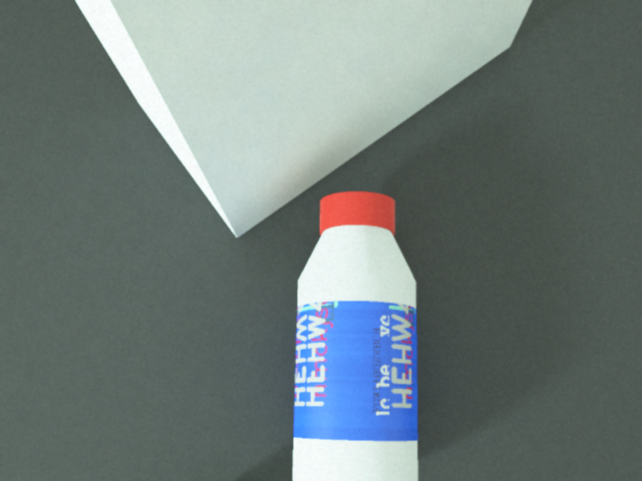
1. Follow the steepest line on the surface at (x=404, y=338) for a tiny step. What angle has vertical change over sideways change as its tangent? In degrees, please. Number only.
49
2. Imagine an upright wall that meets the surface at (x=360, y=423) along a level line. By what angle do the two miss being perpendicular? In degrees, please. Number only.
3
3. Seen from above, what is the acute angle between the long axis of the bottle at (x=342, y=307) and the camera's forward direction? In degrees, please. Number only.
5
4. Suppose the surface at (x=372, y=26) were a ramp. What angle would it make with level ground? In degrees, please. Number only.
90
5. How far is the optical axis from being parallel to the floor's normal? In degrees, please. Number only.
14
